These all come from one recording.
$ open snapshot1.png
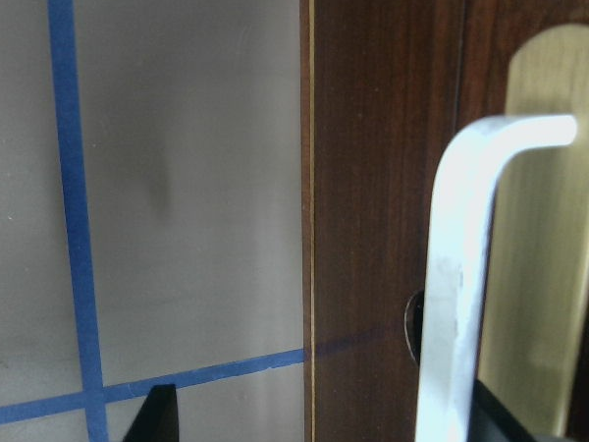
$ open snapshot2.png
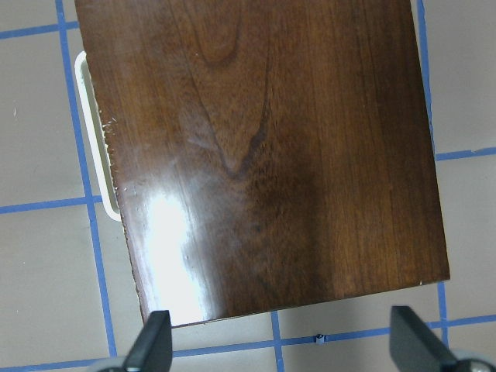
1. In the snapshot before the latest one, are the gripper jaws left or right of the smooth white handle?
left
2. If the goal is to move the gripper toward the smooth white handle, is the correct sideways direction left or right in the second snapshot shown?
left
